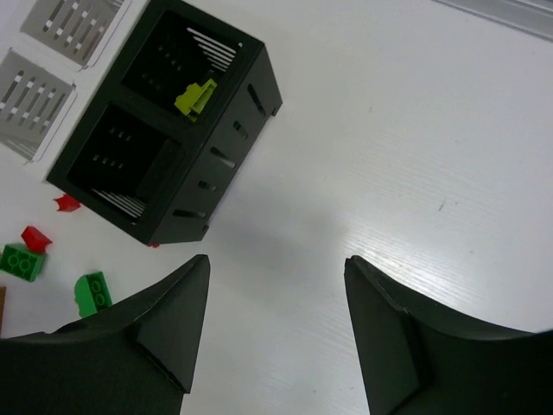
### If the green lego at [22, 263] slid straight toward the gripper, which way would it move across this image, left or right?
Right.

### If someone blew on the red lego at [35, 239] from the side facing the middle of the photo, which way would it drift in the image, right or left?
Left.

